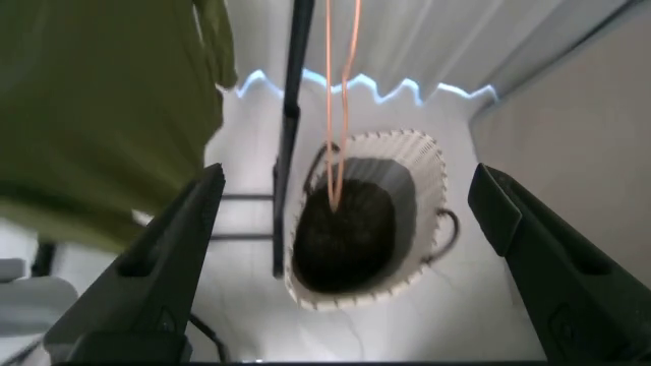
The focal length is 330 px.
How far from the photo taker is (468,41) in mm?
1093

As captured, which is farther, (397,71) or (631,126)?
(397,71)

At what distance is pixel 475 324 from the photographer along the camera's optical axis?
115.4cm

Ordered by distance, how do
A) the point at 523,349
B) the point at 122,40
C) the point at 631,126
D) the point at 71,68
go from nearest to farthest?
the point at 71,68
the point at 122,40
the point at 631,126
the point at 523,349

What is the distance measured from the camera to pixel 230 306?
1.06 m

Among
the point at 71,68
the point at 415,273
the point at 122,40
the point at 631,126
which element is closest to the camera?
the point at 71,68

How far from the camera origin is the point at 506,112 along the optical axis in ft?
4.09

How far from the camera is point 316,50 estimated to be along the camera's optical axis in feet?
3.95

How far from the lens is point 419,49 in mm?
1155

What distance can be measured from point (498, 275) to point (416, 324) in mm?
381

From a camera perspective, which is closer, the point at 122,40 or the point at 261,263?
the point at 122,40

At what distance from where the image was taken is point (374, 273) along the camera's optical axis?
1.02 metres

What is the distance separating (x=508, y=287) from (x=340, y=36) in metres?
1.10

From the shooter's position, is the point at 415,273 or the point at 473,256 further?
the point at 473,256

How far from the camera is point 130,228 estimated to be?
1.573 feet

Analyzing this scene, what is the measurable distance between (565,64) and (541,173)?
1.157 feet

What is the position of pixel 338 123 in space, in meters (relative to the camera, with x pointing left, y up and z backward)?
(-0.063, 0.243, -1.346)

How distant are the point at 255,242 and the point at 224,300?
0.684ft

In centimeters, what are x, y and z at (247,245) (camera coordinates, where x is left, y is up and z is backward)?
(25.5, -21.3, -111.8)

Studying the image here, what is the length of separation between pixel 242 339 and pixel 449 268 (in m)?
0.76

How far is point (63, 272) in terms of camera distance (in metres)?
1.00

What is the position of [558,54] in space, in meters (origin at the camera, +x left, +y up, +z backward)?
(-0.829, 0.452, -1.137)

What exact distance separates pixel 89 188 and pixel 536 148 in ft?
4.14
